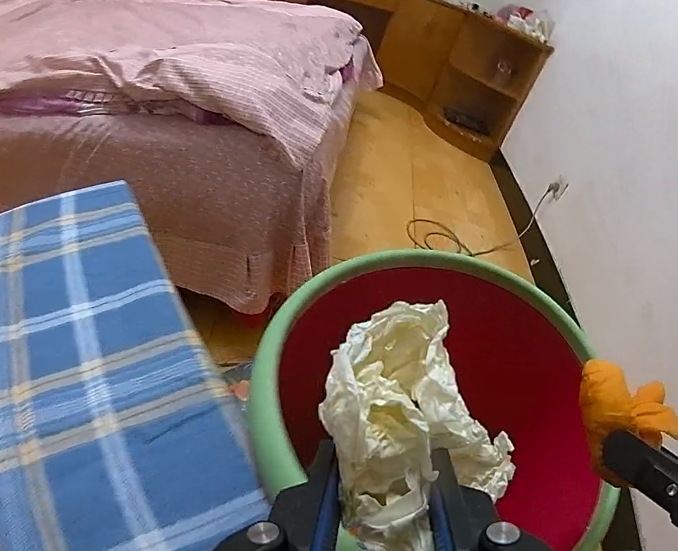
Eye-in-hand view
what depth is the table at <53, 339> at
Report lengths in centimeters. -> It's roughly 20.9cm from the lens.
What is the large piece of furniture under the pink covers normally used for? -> It is a bed, normally used for sleeping or resting.
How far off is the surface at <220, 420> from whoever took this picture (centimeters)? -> Estimated at 20.1cm.
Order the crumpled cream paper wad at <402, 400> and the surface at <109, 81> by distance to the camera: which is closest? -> Closer: the crumpled cream paper wad at <402, 400>
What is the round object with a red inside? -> A bin
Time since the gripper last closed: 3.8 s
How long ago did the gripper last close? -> 3.8 s ago
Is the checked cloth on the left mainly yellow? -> No, it's mainly blue
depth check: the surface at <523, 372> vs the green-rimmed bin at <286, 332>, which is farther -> The surface at <523, 372>.
